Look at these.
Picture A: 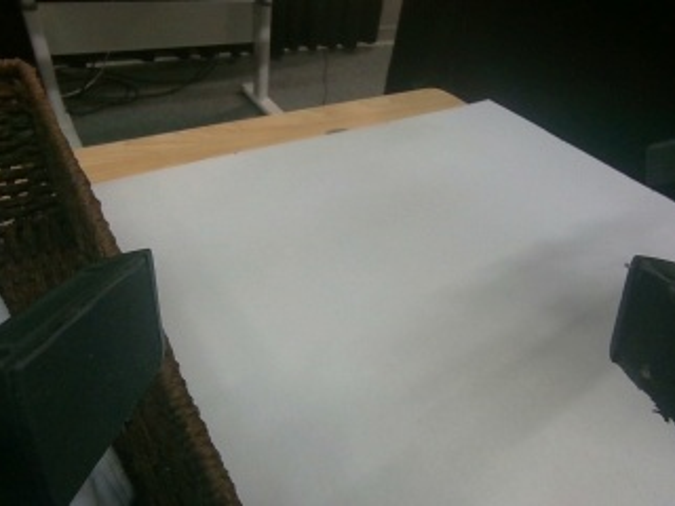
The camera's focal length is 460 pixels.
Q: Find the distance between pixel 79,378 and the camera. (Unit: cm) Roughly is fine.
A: 6
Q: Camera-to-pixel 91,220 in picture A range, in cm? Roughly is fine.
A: 18
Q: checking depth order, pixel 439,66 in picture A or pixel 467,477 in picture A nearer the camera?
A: pixel 467,477 in picture A
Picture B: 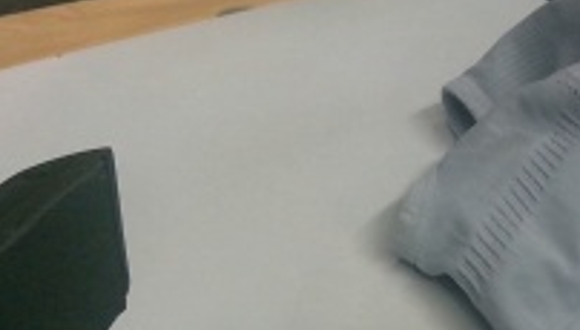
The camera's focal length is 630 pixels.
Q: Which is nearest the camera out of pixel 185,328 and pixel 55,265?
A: pixel 55,265
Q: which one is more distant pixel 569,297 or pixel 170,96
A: pixel 170,96
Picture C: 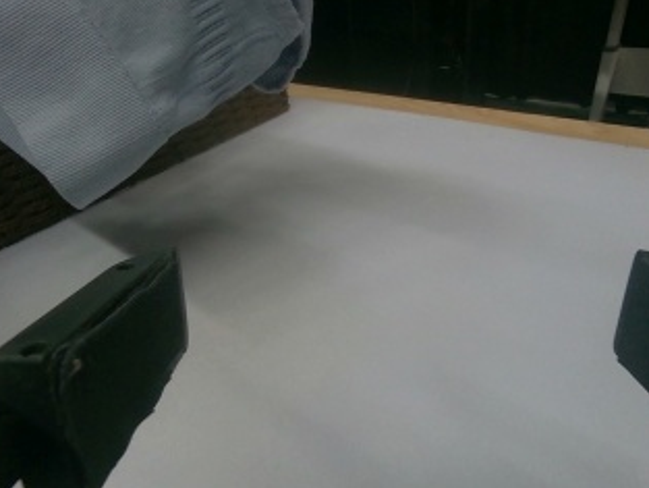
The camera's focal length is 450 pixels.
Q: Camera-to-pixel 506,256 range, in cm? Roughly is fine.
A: 28
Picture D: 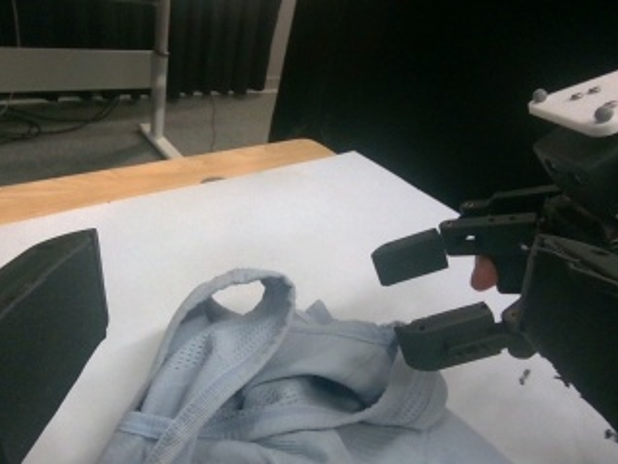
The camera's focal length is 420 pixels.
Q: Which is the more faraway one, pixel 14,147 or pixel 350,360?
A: pixel 14,147
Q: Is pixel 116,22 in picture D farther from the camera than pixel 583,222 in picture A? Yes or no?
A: yes
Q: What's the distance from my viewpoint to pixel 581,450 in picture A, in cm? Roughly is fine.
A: 27
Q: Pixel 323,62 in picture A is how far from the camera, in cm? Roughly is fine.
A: 241
